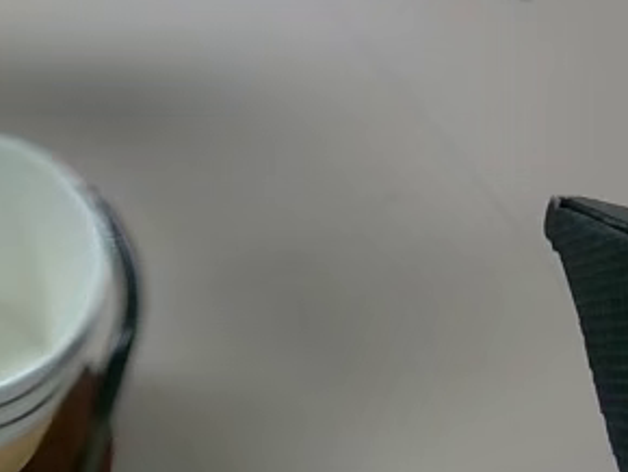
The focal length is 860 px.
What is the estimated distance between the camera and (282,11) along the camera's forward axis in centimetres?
46.9

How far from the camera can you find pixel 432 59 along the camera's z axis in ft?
1.603

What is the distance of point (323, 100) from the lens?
0.443 meters

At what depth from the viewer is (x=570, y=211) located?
0.350ft
